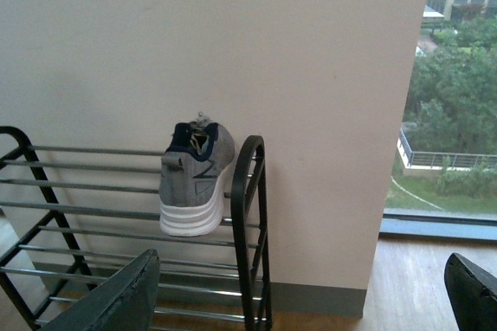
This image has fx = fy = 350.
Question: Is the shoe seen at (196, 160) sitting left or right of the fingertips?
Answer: Left.

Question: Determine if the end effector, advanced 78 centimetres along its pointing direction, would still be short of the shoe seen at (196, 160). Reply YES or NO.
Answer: NO.

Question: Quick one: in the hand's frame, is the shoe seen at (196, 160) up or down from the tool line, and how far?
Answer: 13.8 centimetres down.

